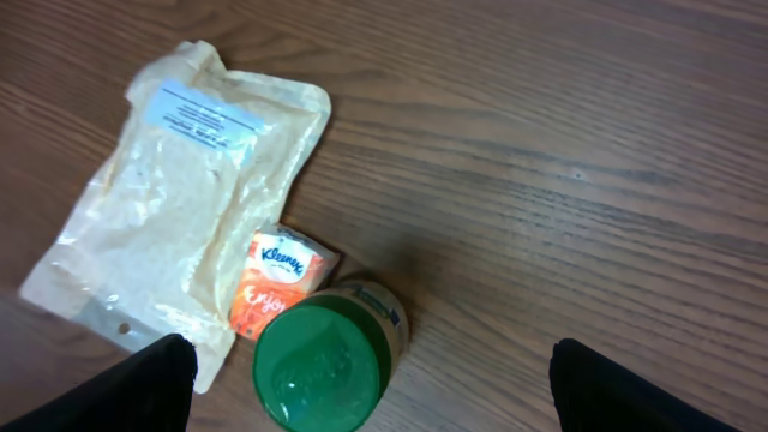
The sideways direction that takes the gripper away from the green-capped container at <331, 342> is right.
The packet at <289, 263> is the target; the vertical direction the green-capped container at <331, 342> needs to travel in the image is up.
Best lateral move for the gripper to clear the packet: right.
